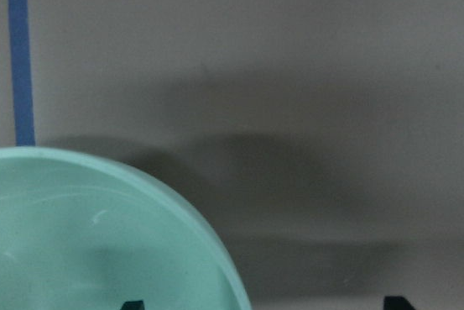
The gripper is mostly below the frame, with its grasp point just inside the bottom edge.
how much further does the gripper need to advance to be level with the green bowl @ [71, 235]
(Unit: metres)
0.027 metres.
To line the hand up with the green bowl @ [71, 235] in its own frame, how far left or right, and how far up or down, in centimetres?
Move 8.9 centimetres left and 2.2 centimetres up.
